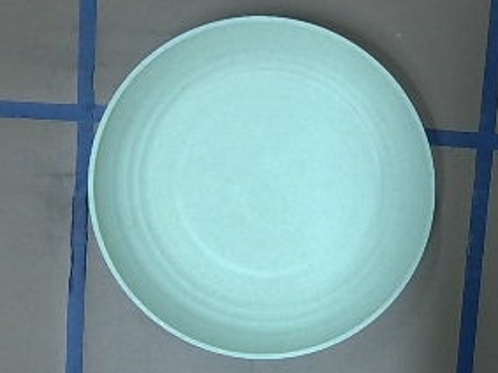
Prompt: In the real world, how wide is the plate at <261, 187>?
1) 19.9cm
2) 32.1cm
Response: 1)

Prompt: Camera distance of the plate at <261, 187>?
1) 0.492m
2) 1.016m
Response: 1)

